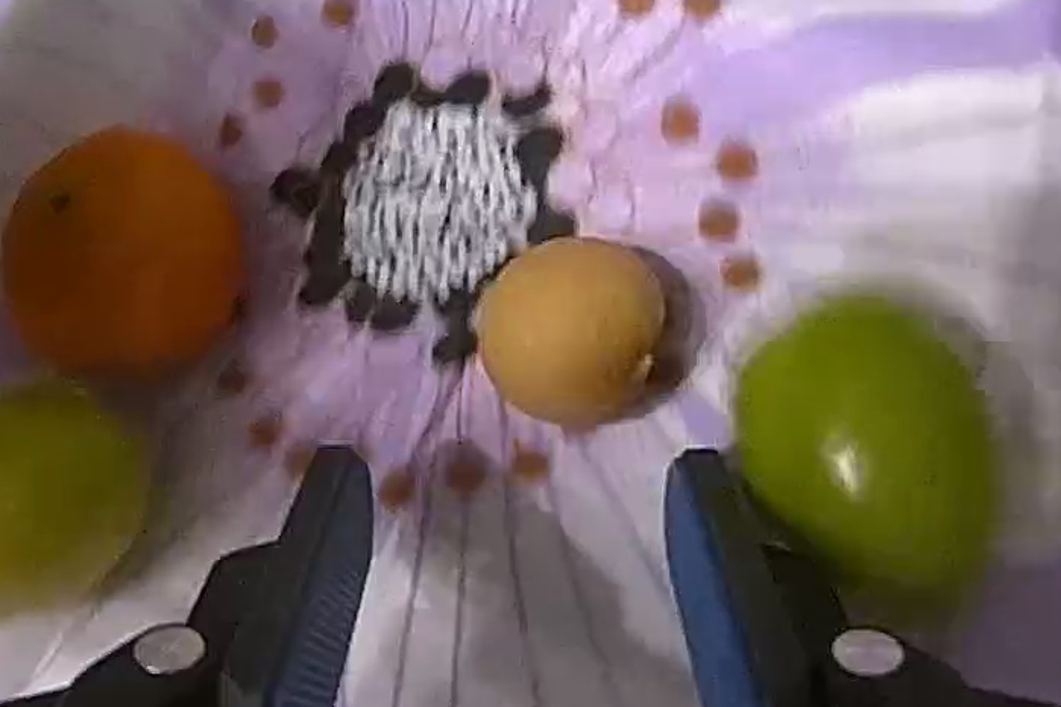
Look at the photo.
### In a horizontally mirrored copy of this shot, the small yellow-brown fruit seen at 569,320 sits on which side of the green fruit seen at 22,498, right or left?
left

### If you faced the camera, which of your ears, left or right, would be nearer to the green fruit seen at 22,498?
right

### Using screen coordinates where y increases downward, is the dy needed to move a cursor from the green fruit seen at 22,498 to the small yellow-brown fruit seen at 569,320 negative or positive?
negative

